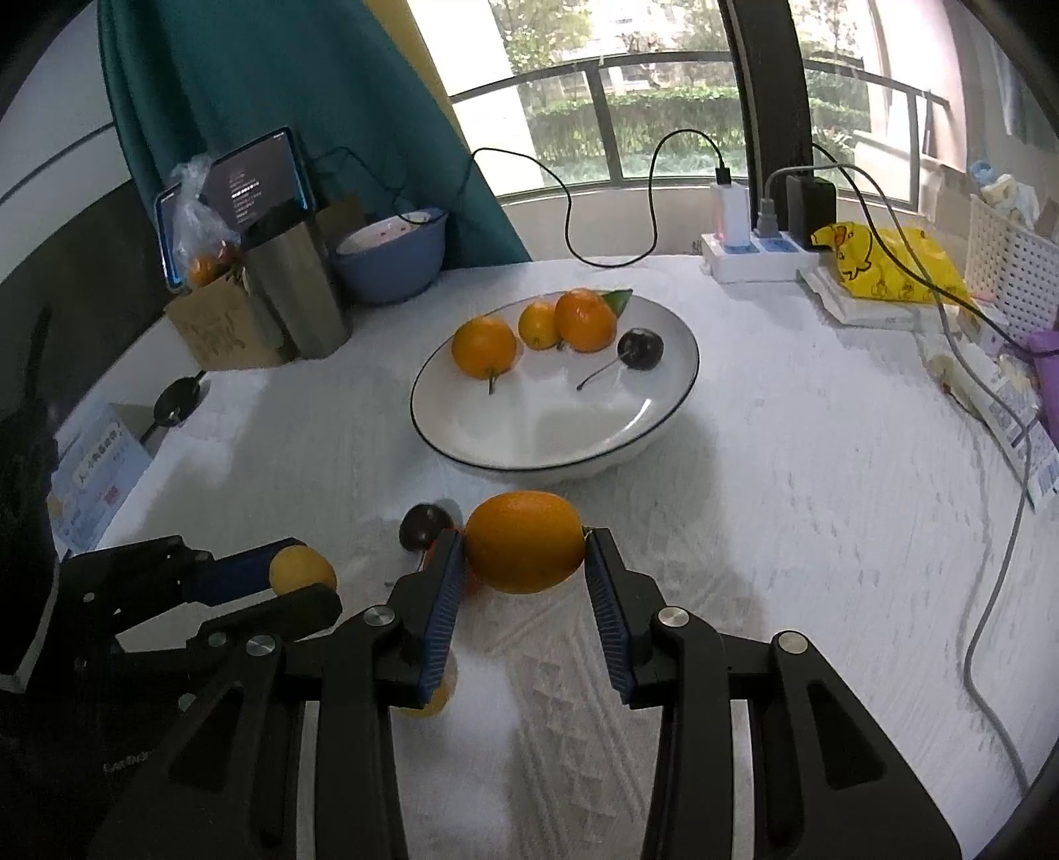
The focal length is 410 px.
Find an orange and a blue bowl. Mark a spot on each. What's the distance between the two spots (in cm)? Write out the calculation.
Orange: at (586, 321), depth ~ 25.4 cm
Blue bowl: at (384, 264), depth ~ 39.5 cm
Gap in the image plane ~ 22.0 cm
Depth gap = 39.5 - 25.4 = 14.1 cm
Total distance = sqrt(gap in the image plane**2 + depth gap**2) = sqrt(22.0**2 + 14.1**2) = 26.1 cm
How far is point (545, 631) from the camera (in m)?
0.16
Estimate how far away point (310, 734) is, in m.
0.13
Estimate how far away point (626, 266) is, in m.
0.39
